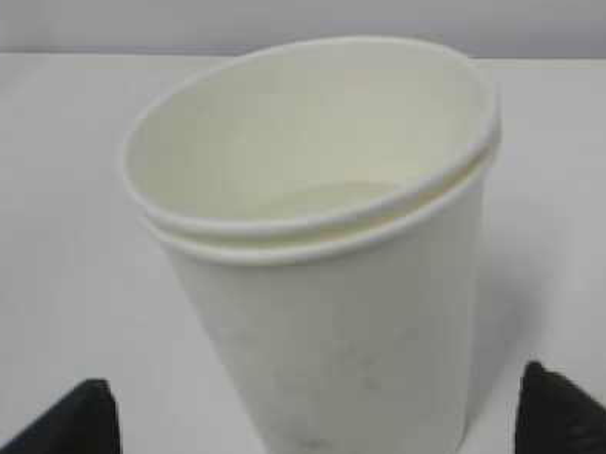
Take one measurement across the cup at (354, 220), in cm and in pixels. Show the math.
Real size ≈ 10.1 cm
Edge pixels: (264, 50), (465, 428)
Apparent size = √((465 - 264)² + (428 - 50)²) = 428 px
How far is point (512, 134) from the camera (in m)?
0.303
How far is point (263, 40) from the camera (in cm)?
41.7
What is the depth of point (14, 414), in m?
0.221
